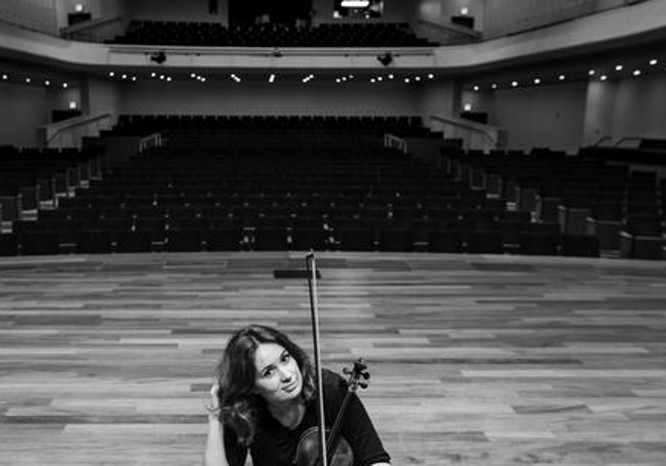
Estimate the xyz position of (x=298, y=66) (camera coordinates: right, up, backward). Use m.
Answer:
(-0.79, 3.62, -14.37)

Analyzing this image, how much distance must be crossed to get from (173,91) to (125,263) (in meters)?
13.5

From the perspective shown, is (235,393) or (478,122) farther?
(478,122)

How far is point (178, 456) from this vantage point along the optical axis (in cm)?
186

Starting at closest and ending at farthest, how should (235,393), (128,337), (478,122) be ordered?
(235,393) → (128,337) → (478,122)

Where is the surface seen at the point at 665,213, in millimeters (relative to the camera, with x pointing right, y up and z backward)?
(3247, 178, -6778)

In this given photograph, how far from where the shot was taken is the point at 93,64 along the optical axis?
13.3 meters

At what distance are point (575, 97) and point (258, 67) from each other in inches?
269

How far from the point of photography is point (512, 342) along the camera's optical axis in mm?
3021

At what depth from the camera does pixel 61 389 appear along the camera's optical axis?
2288mm

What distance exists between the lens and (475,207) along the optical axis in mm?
6811

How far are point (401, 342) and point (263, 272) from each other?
161 cm

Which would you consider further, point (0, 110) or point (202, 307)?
point (0, 110)

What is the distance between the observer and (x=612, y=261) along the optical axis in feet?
15.9

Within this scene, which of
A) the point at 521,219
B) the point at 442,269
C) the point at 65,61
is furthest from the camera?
the point at 65,61

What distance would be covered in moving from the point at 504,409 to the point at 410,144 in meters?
12.2

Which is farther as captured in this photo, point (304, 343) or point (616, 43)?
point (616, 43)

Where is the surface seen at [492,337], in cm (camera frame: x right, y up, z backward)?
(73, -49, -307)

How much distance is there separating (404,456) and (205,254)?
3210 millimetres

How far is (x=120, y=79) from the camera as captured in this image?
16279mm

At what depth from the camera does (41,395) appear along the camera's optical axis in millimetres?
2229

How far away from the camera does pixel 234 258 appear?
4.73 meters

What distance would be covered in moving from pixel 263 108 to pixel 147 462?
643 inches
